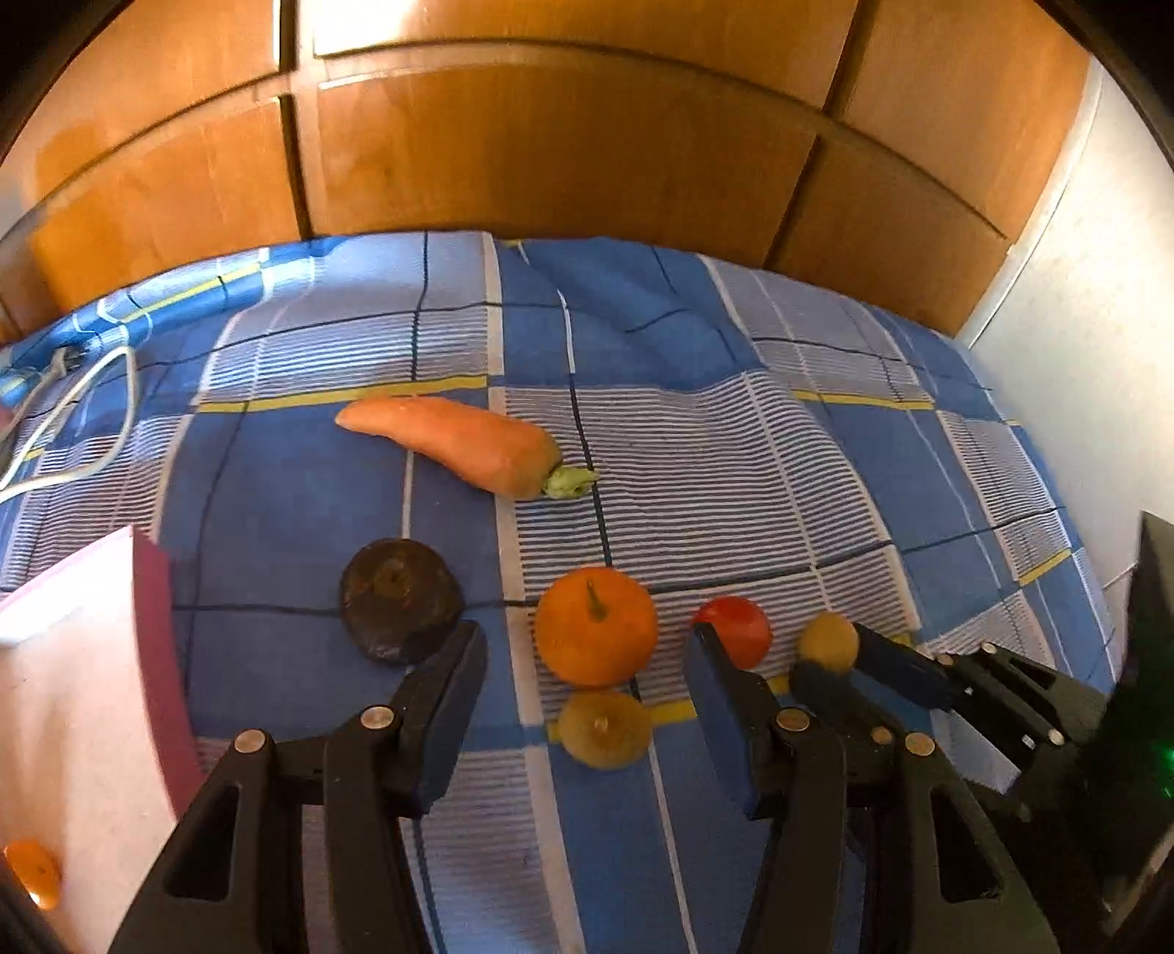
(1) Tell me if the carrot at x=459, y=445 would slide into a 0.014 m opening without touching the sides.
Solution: no
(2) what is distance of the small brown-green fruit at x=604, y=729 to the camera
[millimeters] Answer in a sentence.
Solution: The small brown-green fruit at x=604, y=729 is at a depth of 120 mm.
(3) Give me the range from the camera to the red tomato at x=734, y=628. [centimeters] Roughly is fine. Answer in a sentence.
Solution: Relative to the camera, the red tomato at x=734, y=628 sits at a depth of 14 cm.
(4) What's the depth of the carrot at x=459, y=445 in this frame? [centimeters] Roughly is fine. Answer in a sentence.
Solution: Measured from the camera, the carrot at x=459, y=445 is 17 cm away.
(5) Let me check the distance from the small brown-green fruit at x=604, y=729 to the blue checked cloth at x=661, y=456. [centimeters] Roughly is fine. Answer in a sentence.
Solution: As the crow flies, the small brown-green fruit at x=604, y=729 to the blue checked cloth at x=661, y=456 is 12 cm.
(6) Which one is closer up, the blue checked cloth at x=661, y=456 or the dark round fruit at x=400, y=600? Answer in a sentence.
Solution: Of the blue checked cloth at x=661, y=456 and the dark round fruit at x=400, y=600, nearest the camera position is the dark round fruit.
